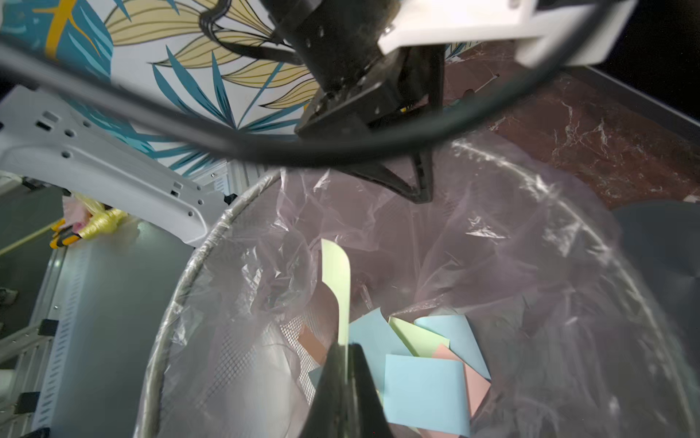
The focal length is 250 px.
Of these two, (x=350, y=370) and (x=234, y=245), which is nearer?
(x=350, y=370)

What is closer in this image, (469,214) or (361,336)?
(469,214)

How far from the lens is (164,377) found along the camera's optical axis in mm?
134

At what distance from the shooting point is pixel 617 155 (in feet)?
1.26

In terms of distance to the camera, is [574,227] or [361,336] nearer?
[574,227]

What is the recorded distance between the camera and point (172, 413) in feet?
0.43

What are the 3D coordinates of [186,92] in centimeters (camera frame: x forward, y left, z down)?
(50.2, 32.2, -23.4)

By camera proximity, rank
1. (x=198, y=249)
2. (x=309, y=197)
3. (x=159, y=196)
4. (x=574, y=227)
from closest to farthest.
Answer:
(x=574, y=227)
(x=198, y=249)
(x=309, y=197)
(x=159, y=196)

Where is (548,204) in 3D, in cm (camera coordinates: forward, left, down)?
(11.8, -9.9, -0.5)

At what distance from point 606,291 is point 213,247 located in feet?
0.69

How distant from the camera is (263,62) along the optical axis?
509 millimetres

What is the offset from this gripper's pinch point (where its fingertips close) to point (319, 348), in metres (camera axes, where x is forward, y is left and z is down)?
(0.187, 0.029, 0.092)

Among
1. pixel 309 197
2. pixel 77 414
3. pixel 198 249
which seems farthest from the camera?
pixel 77 414

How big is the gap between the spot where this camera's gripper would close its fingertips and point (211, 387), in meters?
0.11

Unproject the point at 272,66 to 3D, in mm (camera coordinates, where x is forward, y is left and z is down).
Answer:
(520, 152, -292)

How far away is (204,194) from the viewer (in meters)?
0.31

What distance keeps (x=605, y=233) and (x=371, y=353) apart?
21.8 cm

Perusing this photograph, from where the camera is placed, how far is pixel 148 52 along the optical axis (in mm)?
434

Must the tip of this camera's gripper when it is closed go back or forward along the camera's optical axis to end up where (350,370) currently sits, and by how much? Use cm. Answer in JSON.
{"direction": "back", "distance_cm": 2.1}

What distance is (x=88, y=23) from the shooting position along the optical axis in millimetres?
384

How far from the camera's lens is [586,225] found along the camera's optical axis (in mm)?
106

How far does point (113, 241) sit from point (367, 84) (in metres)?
0.76

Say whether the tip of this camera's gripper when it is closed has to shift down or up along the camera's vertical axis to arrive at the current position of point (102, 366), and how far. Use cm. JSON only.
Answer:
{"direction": "down", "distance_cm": 21.0}

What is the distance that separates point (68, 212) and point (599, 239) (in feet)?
3.22

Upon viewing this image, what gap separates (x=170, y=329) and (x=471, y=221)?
0.20 meters

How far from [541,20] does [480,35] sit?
0.02 metres

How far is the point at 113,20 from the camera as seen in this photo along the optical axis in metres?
0.39
